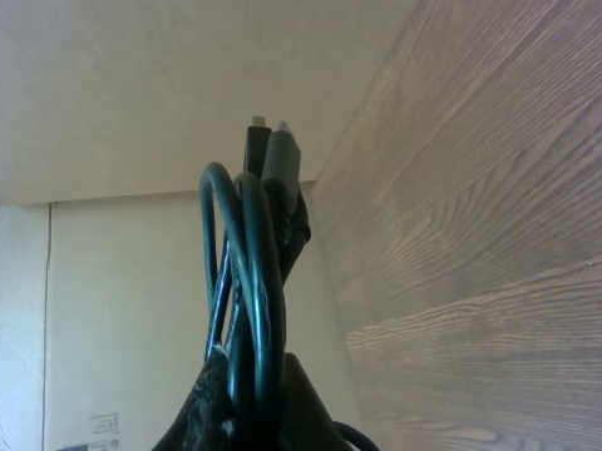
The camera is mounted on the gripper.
Please tell me the depth of point 142,248 as seen from the camera. Use cm. Answer: 97.7 cm
How far is point 557,264 away from point 570,311? Use cm. Answer: 4.4 cm
Does the camera see point 557,264 from a shorter distance than point 275,84? Answer: Yes
how far is it point 565,87 to point 142,248
Use cm. Answer: 88.6 cm
camera to point 570,311 distance pls
Use cm. Answer: 39.7 cm
